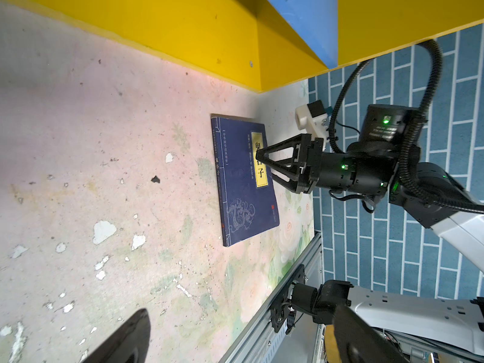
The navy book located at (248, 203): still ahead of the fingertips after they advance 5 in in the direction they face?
yes
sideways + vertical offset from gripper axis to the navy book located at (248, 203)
0.4 in right / 3.3 in down
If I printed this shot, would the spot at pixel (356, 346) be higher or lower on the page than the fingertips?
lower
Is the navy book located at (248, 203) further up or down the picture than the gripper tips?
up
